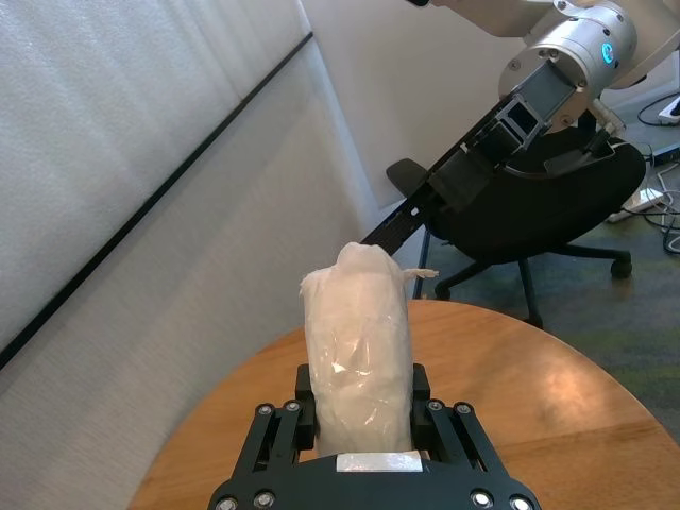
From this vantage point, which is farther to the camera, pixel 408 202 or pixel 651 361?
pixel 651 361

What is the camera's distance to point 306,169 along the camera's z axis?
3.315 feet

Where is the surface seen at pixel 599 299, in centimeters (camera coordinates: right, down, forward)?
(80.1, 12.1, 125.2)

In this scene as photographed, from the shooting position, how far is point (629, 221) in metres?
1.414

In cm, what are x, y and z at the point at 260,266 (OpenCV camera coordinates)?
(-14.5, 1.3, 81.6)

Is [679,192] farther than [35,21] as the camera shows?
Yes

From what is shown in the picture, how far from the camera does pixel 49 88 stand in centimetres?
47.8

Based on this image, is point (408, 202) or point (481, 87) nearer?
point (408, 202)

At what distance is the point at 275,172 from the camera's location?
898 millimetres

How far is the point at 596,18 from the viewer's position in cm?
26.5

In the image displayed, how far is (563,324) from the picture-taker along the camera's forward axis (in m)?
1.241

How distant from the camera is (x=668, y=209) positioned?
136.3 centimetres

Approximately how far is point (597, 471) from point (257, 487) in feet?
1.156

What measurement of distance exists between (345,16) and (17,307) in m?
0.946

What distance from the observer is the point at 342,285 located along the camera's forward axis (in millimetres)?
163

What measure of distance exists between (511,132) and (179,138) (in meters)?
0.591

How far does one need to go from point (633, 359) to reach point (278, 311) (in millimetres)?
941
